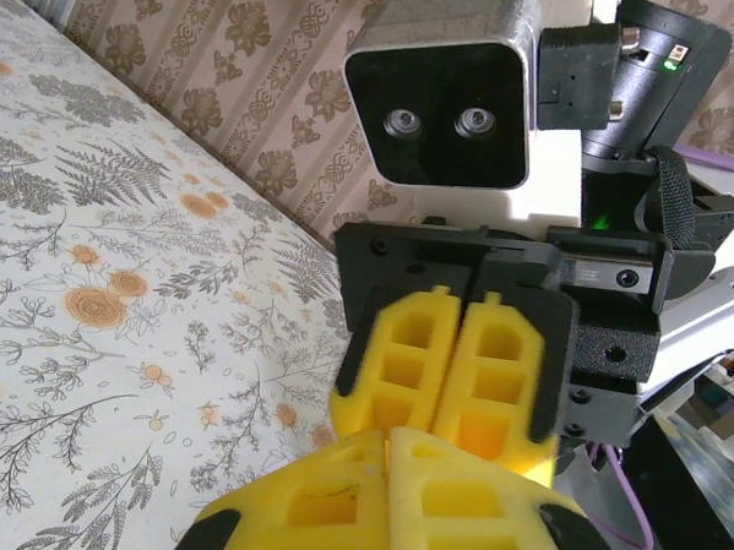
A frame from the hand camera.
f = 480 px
- How far from the camera would you say the point at (719, 321) is? A rough figure will do.
- 0.35 m
- Which is closer: the point at (527, 493), the point at (61, 250)?
- the point at (527, 493)
- How much more distant from the viewpoint is the point at (358, 168) than the point at (195, 377)? A rough figure will do.
- 0.32 m
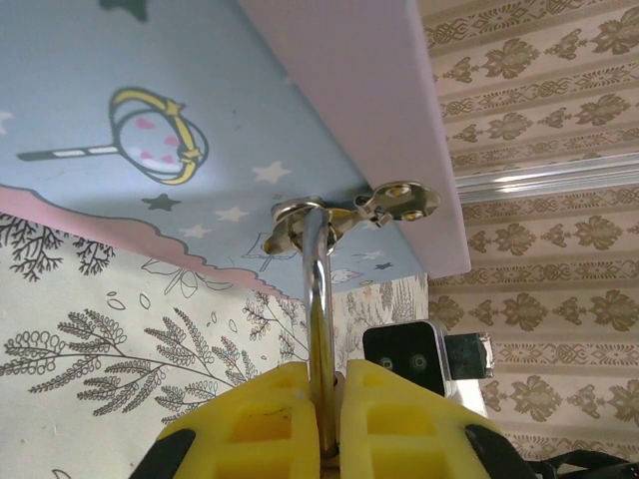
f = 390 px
- How far from the camera would you say the point at (246, 153) is? A rough figure will do.
- 0.06 m
- Which is closer: the point at (521, 52), the point at (48, 442)?
- the point at (48, 442)
- How much more distant from the viewpoint is the point at (586, 283) than the point at (77, 379)? A rough figure will do.
- 0.56 m
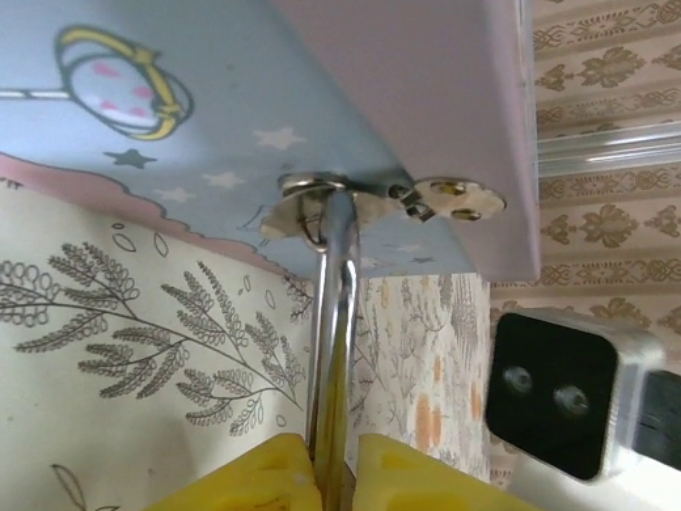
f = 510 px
- How far from the camera would you say the point at (101, 277) is? A rough figure will do.
- 0.09 m
- Which is closer: the point at (7, 212), the point at (604, 129)?
- the point at (7, 212)
- How much more distant from the viewpoint is the point at (672, 439) than the point at (459, 505)? A rough figure will do.
- 0.06 m
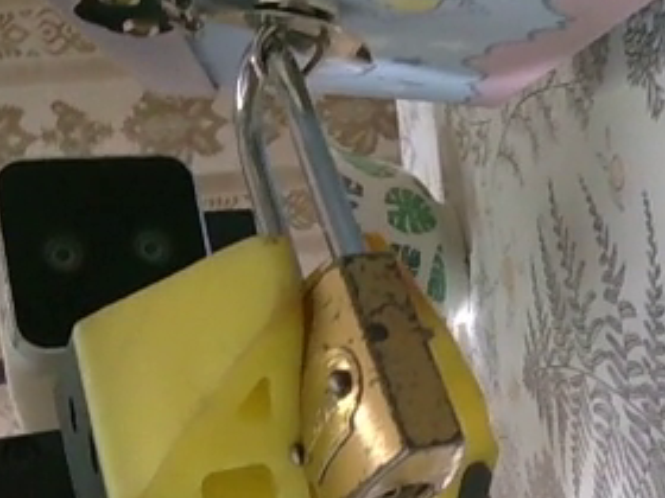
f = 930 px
- How far from the camera would you say the point at (338, 352) is? A rough figure will do.
- 0.11 m
- Which is closer: the point at (146, 10), the point at (74, 72)?
- the point at (146, 10)
- How much more distant from the viewpoint is the point at (623, 112) than the point at (169, 373)? A rough figure will do.
- 0.06 m
